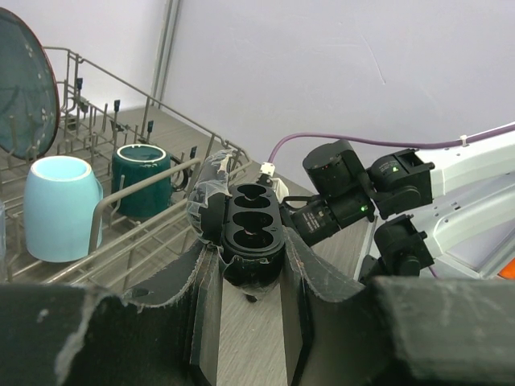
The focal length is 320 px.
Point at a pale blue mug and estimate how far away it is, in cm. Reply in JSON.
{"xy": [63, 190], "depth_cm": 32.4}
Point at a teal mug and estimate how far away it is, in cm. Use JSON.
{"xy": [137, 162], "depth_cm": 42.5}
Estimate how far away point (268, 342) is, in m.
0.414
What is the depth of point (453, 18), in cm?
61.2
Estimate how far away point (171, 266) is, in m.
0.093
